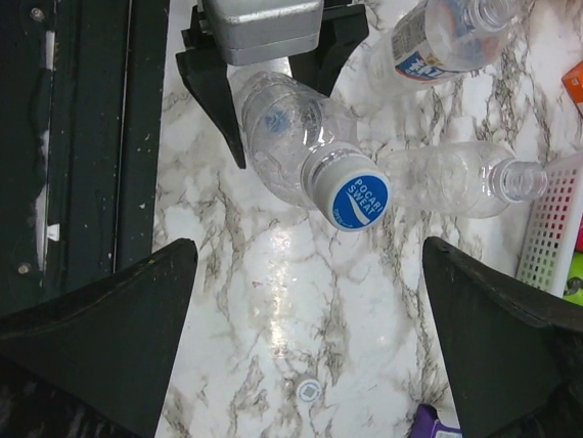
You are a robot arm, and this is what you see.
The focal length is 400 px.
**the whitish round plastic cap located at (308, 391) less than 0.2 meters from the end effector fingertips
Answer yes or no.**
No.

**Ignoring left-right and up-down, how far ahead of the fingers along the approach axis is the labelled bottle located at (304, 151) (meters)? No need to be exact. Tell me briefly.**
Close to 0.05 meters.

